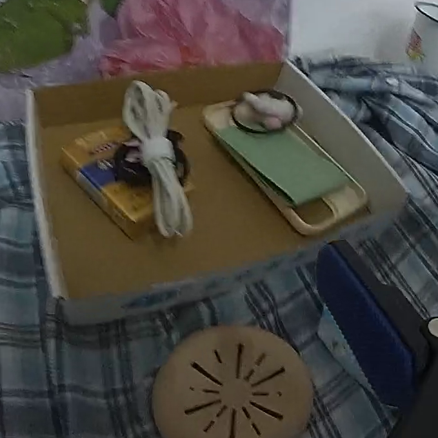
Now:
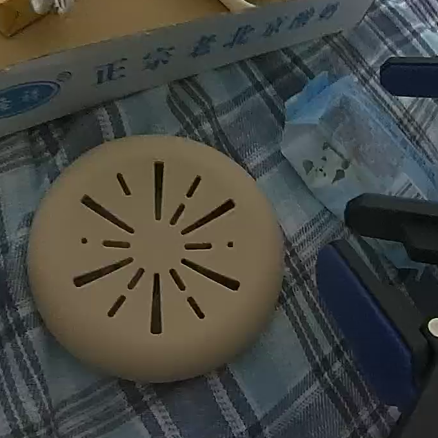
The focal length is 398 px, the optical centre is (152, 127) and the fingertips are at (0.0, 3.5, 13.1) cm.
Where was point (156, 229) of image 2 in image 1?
[236, 384]
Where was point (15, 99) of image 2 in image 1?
[151, 299]
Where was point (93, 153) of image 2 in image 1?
[197, 334]
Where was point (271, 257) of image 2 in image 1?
[305, 400]
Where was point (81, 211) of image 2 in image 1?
[190, 371]
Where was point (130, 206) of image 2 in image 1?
[221, 369]
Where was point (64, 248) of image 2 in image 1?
[178, 392]
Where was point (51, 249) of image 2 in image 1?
[169, 391]
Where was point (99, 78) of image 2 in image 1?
[205, 288]
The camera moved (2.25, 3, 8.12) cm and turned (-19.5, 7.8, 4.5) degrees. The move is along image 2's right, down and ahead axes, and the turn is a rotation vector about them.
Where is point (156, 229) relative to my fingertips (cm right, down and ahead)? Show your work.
Match in image 1: (236, 384)
Lens distortion: too large to triangulate
Depth ≈ 11.9 cm
Right of the camera = (x - centre x) · depth / focal length = (156 - 152) · 11.9 / 398 = 0.1 cm
Down from the camera = (y - centre y) · depth / focal length = (229 - 127) · 11.9 / 398 = 3.0 cm
From the fingertips = (right, down, depth) - fingertips = (0.1, 3.0, 11.9) - (0.0, 3.5, 13.1) = (0.1, -0.5, -1.2) cm
Between the fingers? yes
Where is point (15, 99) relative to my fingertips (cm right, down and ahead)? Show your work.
Match in image 1: (151, 299)
Lens distortion: too large to triangulate
Depth ≈ 12.7 cm
Right of the camera ≈ -4.6 cm
Down from the camera ≈ -0.9 cm
From the fingertips = (right, down, depth) - fingertips = (-4.6, -0.9, 12.7) - (0.0, 3.5, 13.1) = (-4.6, -4.4, -0.4) cm
Between the fingers? no
